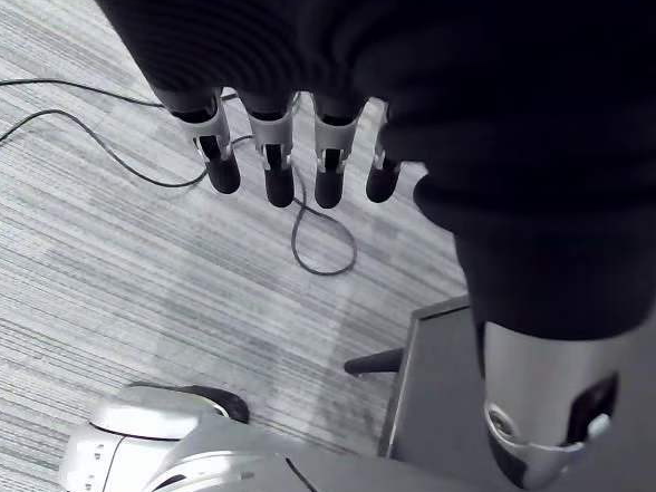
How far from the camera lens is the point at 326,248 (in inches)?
27.03

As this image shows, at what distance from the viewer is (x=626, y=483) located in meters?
0.18

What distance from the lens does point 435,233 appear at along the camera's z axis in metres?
0.80

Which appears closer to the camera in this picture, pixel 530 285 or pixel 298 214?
pixel 530 285

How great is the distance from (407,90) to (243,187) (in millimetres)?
641

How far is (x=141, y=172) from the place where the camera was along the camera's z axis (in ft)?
1.98

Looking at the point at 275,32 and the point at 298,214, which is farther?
the point at 298,214

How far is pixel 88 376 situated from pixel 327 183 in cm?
52.2

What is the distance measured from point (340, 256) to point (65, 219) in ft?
1.52

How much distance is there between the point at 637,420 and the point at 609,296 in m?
0.21

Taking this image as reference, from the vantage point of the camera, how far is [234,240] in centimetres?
62.9

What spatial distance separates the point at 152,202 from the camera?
0.60 meters

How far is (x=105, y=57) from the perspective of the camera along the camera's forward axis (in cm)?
63.2

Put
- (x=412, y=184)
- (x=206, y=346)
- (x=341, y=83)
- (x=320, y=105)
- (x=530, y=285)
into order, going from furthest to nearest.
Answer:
(x=412, y=184) > (x=206, y=346) > (x=320, y=105) > (x=341, y=83) > (x=530, y=285)

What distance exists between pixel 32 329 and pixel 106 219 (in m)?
0.19

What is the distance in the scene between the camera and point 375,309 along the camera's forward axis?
693mm

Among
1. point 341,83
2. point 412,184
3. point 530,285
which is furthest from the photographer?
point 412,184

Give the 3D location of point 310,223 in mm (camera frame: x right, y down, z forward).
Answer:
(-35, -46, 691)

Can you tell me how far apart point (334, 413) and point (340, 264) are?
0.905 feet

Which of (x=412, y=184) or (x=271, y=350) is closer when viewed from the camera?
(x=271, y=350)

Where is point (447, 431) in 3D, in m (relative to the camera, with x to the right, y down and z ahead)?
(0.115, 0.178, 0.318)

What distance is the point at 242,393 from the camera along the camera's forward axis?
22.28 inches

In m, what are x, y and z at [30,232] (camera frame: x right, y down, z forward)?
(-0.445, -0.020, 0.528)
